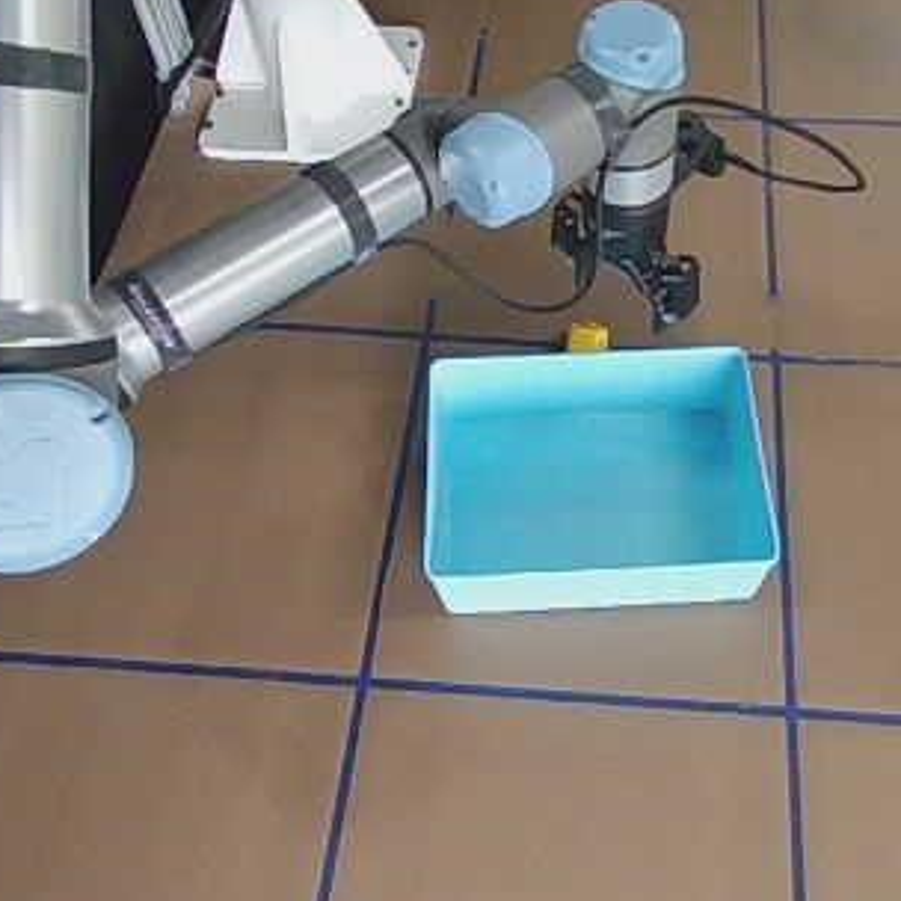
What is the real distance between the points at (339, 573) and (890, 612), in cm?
54.1
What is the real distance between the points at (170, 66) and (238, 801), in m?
0.938
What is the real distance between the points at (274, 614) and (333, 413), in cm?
23.4
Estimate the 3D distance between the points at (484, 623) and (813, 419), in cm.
42.0
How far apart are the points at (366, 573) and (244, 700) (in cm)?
16.2
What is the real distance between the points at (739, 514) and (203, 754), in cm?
55.7
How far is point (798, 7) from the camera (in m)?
1.613
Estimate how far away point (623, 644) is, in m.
1.043
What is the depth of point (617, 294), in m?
1.293
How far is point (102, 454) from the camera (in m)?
0.602
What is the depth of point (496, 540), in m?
1.100
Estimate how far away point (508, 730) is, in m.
0.998
